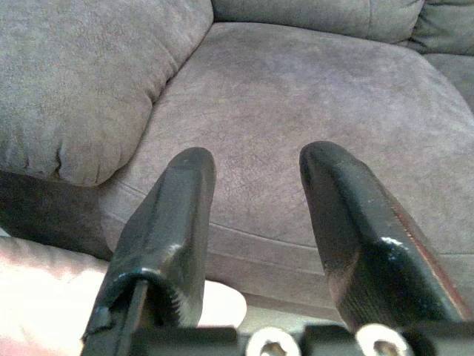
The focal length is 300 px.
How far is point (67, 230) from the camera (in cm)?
40.7
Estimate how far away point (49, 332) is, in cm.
32.9
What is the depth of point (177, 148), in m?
0.35
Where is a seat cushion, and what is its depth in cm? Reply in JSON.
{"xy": [262, 90], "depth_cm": 40.7}
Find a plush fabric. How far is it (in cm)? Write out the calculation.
Position in the image: (387, 20)
Edge pixels: (231, 21), (415, 21)
Apparent span = 415 − 231 = 184 px
Actual span ≈ 38.5 cm
Distance = focal length × actual span / apparent span = 300 × 38.5 / 184 = 62.8 cm
